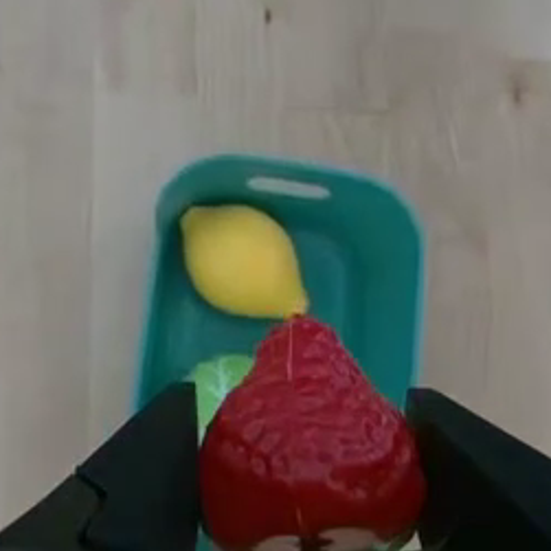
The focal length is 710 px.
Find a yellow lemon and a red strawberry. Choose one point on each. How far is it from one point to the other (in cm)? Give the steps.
Yellow lemon: at (240, 255), depth ≈ 27.6 cm
Red strawberry: at (308, 453), depth ≈ 8.6 cm
Offset in the image plane ≈ 3.9 cm
Depth offset = 27.6 - 8.6 = 19.0 cm
Distance = sqrt(offset in the image plane^2 + depth offset^2) = sqrt(3.9^2 + 19.0^2) = 19.4 cm
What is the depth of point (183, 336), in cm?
30.8
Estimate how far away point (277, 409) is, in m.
0.092
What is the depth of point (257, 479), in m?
0.087
